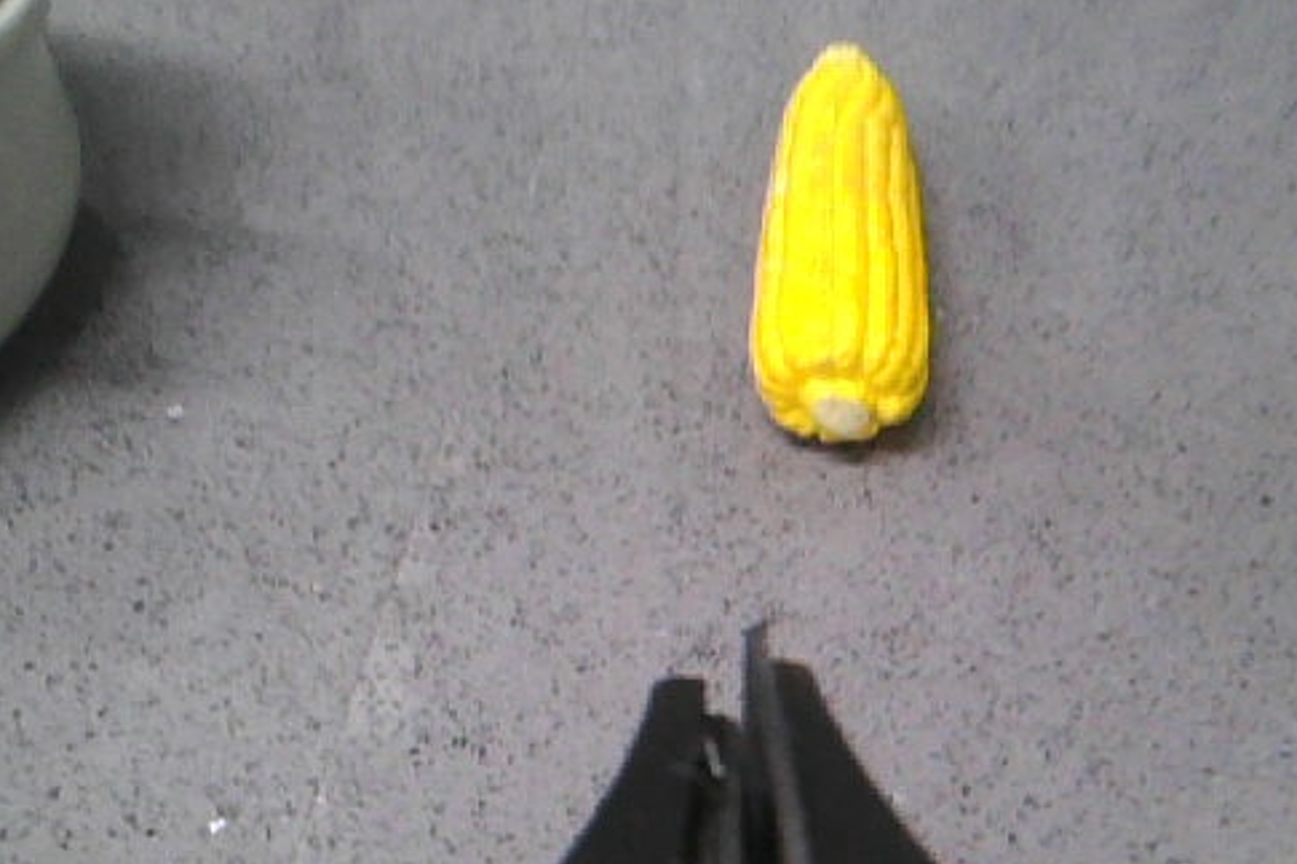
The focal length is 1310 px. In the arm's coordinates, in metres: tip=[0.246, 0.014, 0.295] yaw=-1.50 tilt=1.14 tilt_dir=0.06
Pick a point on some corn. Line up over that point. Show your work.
Corn: pixel (841, 325)
Spot straight below the gripper: below the picture
Offset right in the picture ≈ 0.033 m
Offset up in the picture ≈ 0.212 m
Picture right, in the arm's axes = (cos(yaw), sin(yaw)) = (cos(-1.50), sin(-1.50)) = (0.071, -0.997)
Picture up, in the arm's axes = (-sin(yaw), cos(yaw)) = (0.997, 0.071)
Move = offset right × picture right + offset up × picture up = 0.033 × (0.071, -0.997) + 0.212 × (0.997, 0.071) = (0.214, -0.018) m
Target = tip + move = (0.246, 0.014) + (0.214, -0.018) = (0.460, -0.004) m
Length of the move = √(0.214² + (-0.018)²) = 0.215 m
Already lined up (within 0.02 m)? 0.215 ≥ 0.02, so no
